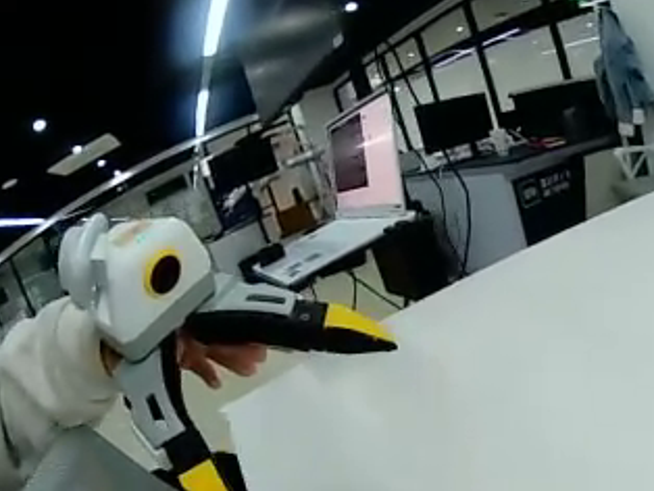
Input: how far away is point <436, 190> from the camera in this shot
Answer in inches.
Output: About 99.0 inches from the camera.
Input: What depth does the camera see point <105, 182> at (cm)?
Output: Roughly 549.6 centimeters from the viewpoint.
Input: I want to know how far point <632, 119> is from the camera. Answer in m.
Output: 1.963 meters from the camera.
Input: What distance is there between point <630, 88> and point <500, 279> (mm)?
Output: About 2044 millimeters apart.
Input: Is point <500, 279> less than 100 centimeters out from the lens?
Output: yes
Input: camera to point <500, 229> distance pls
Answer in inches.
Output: That's 87.1 inches.
